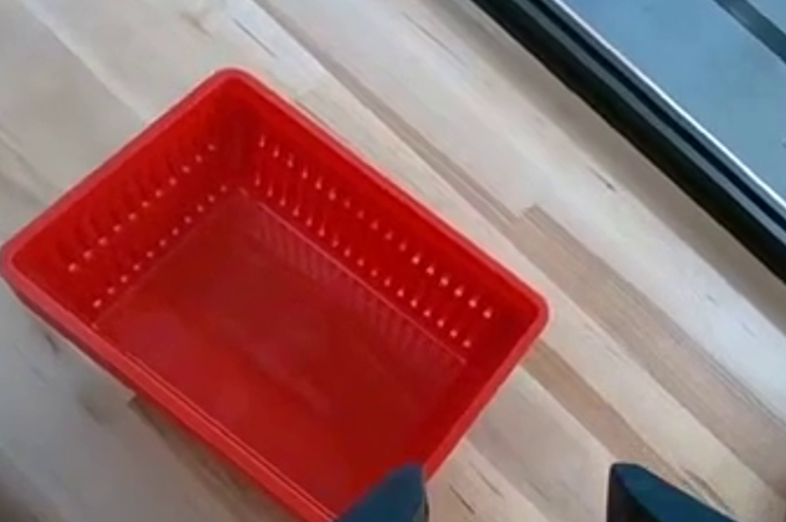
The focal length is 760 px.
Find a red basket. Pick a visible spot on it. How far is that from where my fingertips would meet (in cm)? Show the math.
Where the fingertips would meet: at (524, 497), depth ≈ 10.9 cm
Red basket: at (267, 297), depth ≈ 32.6 cm
Forward = object depth - fingertip depth = 32.6 - 10.9 = 21.7 cm
Right of the fingertips ≈ -9.0 cm
Down from the fingertips ≈ -4.9 cm
Straight-line distance = sqrt(forward^2 + right^2 + down^2) = sqrt(21.7^2 + (-9.0)^2 + (-4.9)^2) = 24.0 cm
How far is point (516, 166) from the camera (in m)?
0.386
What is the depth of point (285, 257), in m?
0.332
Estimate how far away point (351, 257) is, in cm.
32.6
